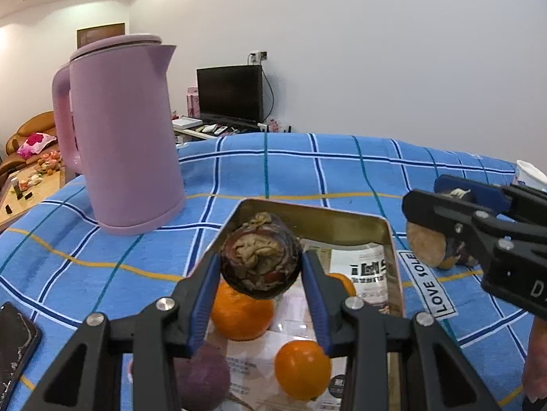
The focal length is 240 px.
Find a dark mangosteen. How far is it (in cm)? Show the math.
Location: (261, 262)
Opposite edges: (231, 287), (290, 230)
Span in the image = √((290 − 231)² + (287 − 230)²) = 82 px
True span ≈ 4.1 cm
Depth = focal length × true span / span in the image = 240 × 4.1 / 82 = 12.0 cm
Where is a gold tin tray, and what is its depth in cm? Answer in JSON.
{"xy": [387, 243], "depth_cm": 19.7}
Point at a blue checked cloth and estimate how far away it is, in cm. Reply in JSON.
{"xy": [307, 171], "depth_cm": 35.2}
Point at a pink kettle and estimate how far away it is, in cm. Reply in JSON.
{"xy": [124, 147], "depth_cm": 22.7}
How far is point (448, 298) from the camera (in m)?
0.168
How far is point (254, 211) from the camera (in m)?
0.253
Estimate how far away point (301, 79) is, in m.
1.520
